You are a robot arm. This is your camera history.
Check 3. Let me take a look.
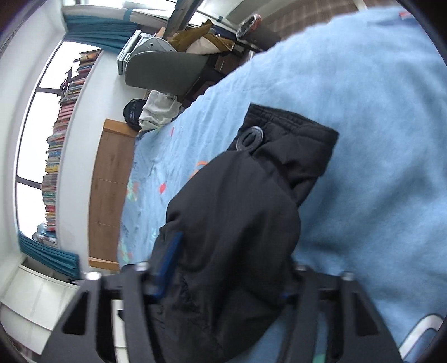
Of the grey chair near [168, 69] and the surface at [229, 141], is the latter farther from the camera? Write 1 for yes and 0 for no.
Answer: 0
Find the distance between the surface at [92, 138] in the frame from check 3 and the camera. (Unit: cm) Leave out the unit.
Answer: 121
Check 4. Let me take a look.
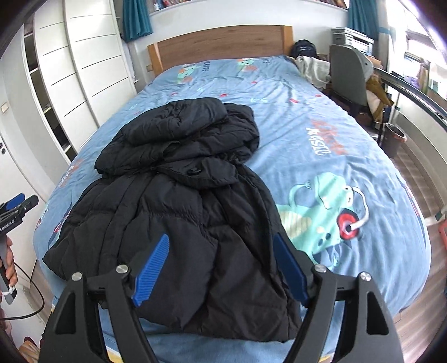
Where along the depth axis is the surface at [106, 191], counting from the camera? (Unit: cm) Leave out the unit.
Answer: 33
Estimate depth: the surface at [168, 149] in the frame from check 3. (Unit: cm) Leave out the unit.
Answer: 46
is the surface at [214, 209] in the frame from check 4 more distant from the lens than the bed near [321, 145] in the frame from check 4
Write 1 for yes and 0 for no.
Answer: 0
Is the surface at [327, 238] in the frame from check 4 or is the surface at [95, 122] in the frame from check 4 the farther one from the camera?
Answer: surface at [95, 122] in the frame from check 4
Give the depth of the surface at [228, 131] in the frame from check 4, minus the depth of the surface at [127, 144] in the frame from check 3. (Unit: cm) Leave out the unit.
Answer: -97
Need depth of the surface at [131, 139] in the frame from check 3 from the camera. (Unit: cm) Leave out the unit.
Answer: 136
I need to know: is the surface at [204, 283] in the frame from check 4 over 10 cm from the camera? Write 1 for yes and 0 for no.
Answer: 1
